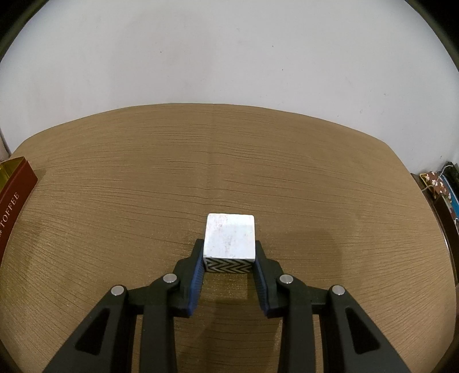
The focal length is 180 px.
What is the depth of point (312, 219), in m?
0.155
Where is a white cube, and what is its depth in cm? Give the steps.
Location: (230, 233)
Edge pixels: (204, 242), (254, 244)
Size in the image = sqrt((254 - 204)**2 + (244 - 242)**2) = 50 px
Physical size ~ 3.0 cm
Depth = focal length * physical size / size in the image = 180 * 3.0 / 50 = 10.8 cm
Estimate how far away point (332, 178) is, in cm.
19.6
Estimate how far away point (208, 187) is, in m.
0.172
